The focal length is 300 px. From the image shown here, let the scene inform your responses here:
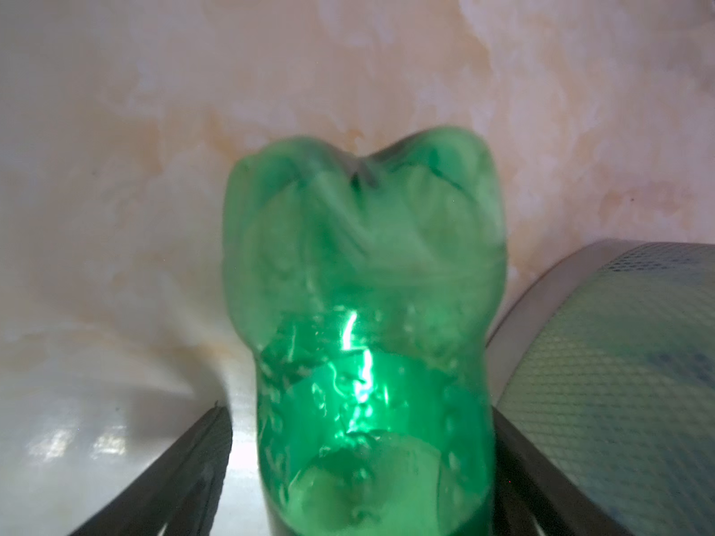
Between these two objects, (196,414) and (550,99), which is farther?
(550,99)

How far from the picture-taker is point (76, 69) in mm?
66

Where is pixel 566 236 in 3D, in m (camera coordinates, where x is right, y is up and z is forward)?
(0.104, 0.015, 0.153)

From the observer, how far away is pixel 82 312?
78mm

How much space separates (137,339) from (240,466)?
0.183ft

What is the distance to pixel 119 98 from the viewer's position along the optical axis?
0.231ft

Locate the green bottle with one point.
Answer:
[360, 301]

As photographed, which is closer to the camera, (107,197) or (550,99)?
(107,197)

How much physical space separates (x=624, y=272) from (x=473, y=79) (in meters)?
0.101

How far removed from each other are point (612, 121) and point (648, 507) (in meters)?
0.150

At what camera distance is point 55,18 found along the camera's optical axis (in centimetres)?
6.3

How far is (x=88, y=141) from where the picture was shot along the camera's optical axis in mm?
70

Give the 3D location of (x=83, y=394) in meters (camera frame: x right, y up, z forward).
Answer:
(-0.076, -0.033, 0.082)

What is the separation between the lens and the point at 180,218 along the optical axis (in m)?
0.082

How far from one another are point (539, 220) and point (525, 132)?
0.039 metres

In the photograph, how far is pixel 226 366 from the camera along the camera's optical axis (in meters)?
0.097

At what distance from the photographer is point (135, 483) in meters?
0.063

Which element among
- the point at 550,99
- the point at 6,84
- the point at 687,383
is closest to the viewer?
the point at 6,84
